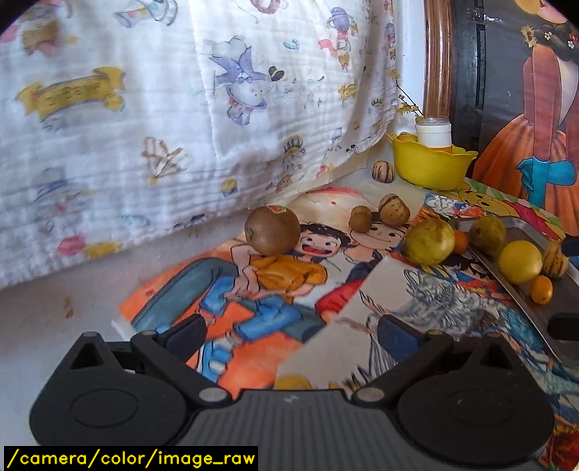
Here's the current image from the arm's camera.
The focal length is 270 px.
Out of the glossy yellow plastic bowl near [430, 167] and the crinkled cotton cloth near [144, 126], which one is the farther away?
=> Between the glossy yellow plastic bowl near [430, 167] and the crinkled cotton cloth near [144, 126], the greater distance from the camera belongs to the glossy yellow plastic bowl.
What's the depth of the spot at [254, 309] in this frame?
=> The spot at [254, 309] appears at a camera distance of 0.22m.
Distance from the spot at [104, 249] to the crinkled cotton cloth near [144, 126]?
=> The vector from the crinkled cotton cloth near [144, 126] to the spot at [104, 249] has a length of 0.09m.
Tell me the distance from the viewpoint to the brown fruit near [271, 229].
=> Seen from the camera, the brown fruit near [271, 229] lies at a depth of 0.27m.
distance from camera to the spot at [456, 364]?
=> The camera sees the spot at [456, 364] at a depth of 0.08m.
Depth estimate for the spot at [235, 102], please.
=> From the lens, the spot at [235, 102] is about 0.18m away.
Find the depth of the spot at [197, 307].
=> The depth of the spot at [197, 307] is 0.21m.
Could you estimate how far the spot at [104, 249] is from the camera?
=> Relative to the camera, the spot at [104, 249] sits at a depth of 0.17m.
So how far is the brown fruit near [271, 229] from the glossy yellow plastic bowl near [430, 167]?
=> Taking depth into account, the brown fruit near [271, 229] and the glossy yellow plastic bowl near [430, 167] are 0.39m apart.
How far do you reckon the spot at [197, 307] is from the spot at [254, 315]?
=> Going straight from the spot at [197, 307] to the spot at [254, 315] covers 0.05m.
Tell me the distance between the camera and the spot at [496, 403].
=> The spot at [496, 403] lies at roughly 0.04m from the camera.
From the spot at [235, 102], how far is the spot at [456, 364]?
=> A straight line from the spot at [235, 102] to the spot at [456, 364] would be 0.21m long.
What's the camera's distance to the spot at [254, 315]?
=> Seen from the camera, the spot at [254, 315] lies at a depth of 0.21m.
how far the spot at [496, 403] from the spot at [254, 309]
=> A string stretched from the spot at [496, 403] to the spot at [254, 309] would measure 0.19m.
